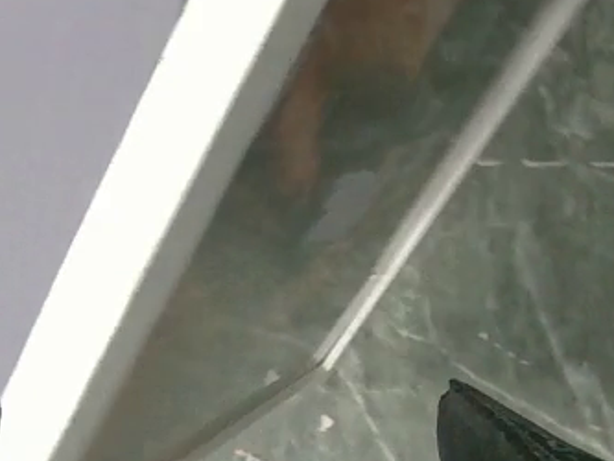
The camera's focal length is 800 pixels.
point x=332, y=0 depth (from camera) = 0.186 m.
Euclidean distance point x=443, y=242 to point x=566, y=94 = 0.109 m.
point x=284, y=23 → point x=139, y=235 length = 0.060 m.
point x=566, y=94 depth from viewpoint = 0.457 m.
